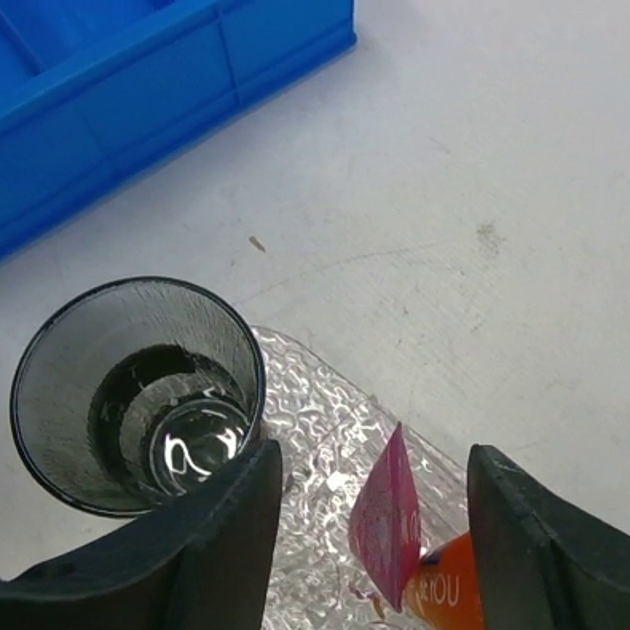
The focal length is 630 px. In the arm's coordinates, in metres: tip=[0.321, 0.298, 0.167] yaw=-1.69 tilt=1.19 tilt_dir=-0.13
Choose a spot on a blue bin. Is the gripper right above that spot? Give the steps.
Blue bin: pixel (21, 107)
Spot straight below the gripper: (369, 483)
Error right in the picture ≈ -0.151 m
Error up in the picture ≈ 0.166 m
Picture right, in the arm's axes = (cos(yaw), sin(yaw)) = (cos(-1.69), sin(-1.69)) = (-0.119, -0.993)
Picture up, in the arm's axes = (-sin(yaw), cos(yaw)) = (0.993, -0.119)
Move = error right × picture right + error up × picture up = -0.151 × (-0.119, -0.993) + 0.166 × (0.993, -0.119) = (0.183, 0.130) m
Target = tip + move = (0.321, 0.298) + (0.183, 0.130) = (0.504, 0.428) m
Distance to move = √(0.183² + 0.130²) = 0.224 m
Lined up (within 0.02 m)? 0.224 ≥ 0.02, so no
